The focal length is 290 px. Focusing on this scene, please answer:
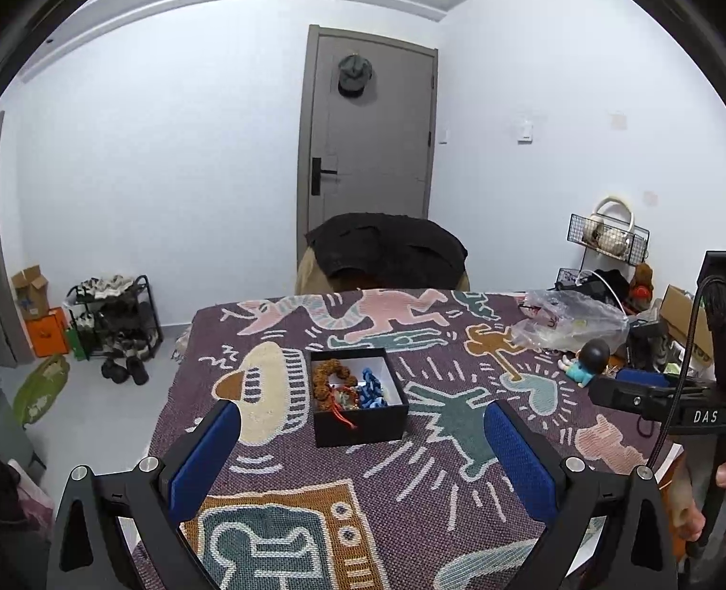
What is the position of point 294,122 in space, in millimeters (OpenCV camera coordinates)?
(-400, -1031, 1480)

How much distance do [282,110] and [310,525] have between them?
183.8 cm

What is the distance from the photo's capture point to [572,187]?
2.809ft

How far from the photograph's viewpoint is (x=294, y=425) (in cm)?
32.5

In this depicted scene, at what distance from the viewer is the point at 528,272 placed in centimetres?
113.7

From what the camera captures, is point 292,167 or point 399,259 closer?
point 399,259

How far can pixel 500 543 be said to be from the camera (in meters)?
0.18

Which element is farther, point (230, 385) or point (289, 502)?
point (230, 385)

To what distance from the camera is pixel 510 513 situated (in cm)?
21.0

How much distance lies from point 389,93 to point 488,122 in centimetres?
69.4

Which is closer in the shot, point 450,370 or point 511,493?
point 511,493

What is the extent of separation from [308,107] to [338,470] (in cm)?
178.9

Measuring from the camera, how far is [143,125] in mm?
1158

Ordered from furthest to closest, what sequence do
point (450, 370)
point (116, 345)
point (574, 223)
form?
point (116, 345)
point (574, 223)
point (450, 370)

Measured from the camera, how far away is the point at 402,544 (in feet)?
0.62

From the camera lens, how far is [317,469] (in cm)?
26.9

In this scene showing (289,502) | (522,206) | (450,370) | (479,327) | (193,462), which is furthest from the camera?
(522,206)

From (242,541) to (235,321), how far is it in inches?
16.73

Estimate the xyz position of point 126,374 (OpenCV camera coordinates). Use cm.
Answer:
(-141.7, 44.6, 127.1)

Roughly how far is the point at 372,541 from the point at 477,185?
1.59 metres

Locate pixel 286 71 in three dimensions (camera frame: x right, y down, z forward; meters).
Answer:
(-0.448, -1.347, 1.321)

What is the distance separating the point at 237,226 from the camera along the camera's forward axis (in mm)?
1622

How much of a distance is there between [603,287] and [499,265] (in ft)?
2.61
